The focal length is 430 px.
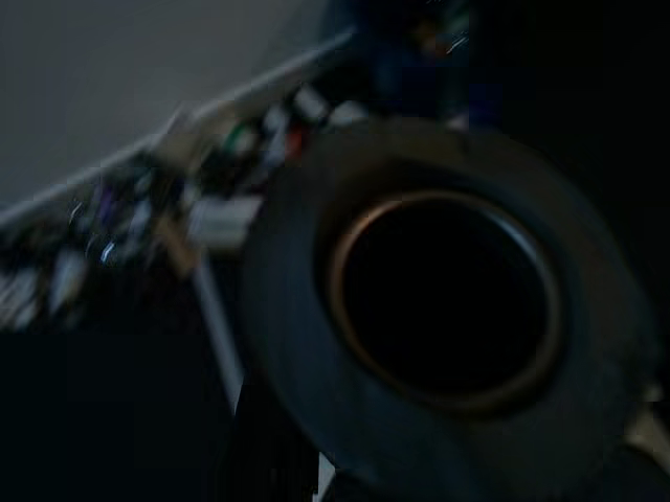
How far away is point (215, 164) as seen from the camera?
30.68 inches

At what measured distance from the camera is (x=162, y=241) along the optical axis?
0.795m

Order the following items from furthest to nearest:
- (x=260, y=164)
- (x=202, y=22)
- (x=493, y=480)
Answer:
(x=260, y=164), (x=202, y=22), (x=493, y=480)

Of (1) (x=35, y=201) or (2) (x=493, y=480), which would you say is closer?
(2) (x=493, y=480)

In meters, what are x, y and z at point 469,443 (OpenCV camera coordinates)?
(0.021, 0.030, 0.065)

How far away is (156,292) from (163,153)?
253 mm

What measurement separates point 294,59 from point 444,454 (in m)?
0.804

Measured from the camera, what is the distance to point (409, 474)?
0.063 meters

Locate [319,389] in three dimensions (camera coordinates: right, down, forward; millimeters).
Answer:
(-3, 25, 75)

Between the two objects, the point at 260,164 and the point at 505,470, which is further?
the point at 260,164

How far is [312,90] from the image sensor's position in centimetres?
81.1

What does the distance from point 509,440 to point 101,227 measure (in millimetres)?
886

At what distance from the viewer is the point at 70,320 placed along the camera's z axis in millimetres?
807

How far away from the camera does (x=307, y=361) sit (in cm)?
9.0

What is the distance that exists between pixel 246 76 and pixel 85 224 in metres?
0.422

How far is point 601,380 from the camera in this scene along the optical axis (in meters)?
0.102

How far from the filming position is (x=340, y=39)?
2.503ft

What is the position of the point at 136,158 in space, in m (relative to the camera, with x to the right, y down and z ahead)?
(-0.382, -0.177, 0.804)

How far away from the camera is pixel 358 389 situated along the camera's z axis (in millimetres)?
71

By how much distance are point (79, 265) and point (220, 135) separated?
0.357 metres

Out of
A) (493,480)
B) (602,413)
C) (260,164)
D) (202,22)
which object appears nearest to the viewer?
(493,480)

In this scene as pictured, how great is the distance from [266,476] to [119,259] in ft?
2.760

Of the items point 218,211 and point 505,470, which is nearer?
point 505,470
